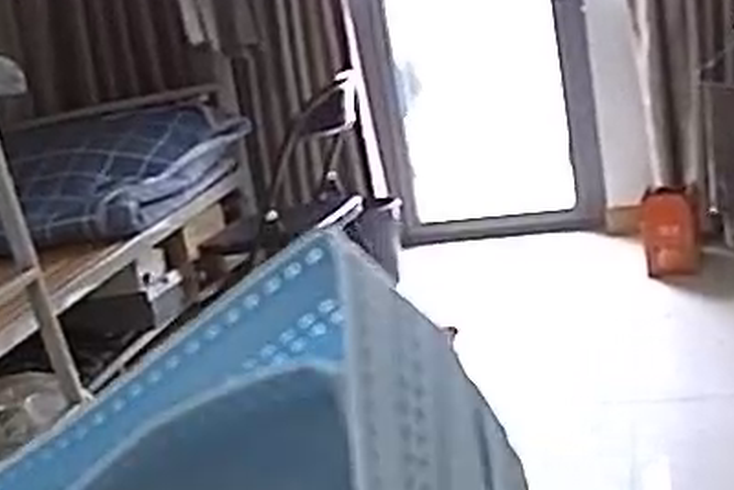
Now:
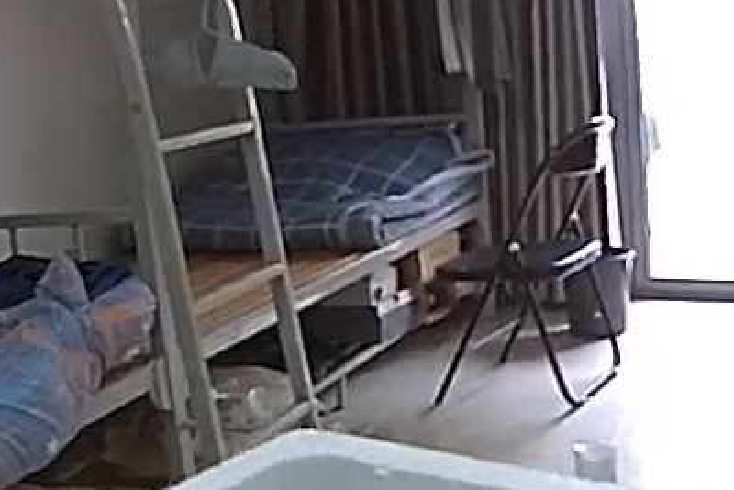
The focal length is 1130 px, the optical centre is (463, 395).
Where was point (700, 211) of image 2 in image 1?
[463, 151]
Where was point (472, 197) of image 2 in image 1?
[230, 167]
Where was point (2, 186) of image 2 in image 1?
out of view
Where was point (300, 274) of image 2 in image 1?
[60, 273]
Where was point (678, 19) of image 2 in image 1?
out of view
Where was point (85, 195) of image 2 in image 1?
out of view
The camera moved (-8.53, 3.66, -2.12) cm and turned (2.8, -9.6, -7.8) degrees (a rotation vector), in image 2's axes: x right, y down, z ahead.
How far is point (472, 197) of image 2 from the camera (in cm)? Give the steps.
Same point in image 1: (230, 167)
Lens distortion: too large to triangulate
Depth ≈ 384.1 cm
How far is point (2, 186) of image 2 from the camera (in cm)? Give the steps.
Same point in image 1: out of view, so can't triangulate
Depth ≈ 304.8 cm
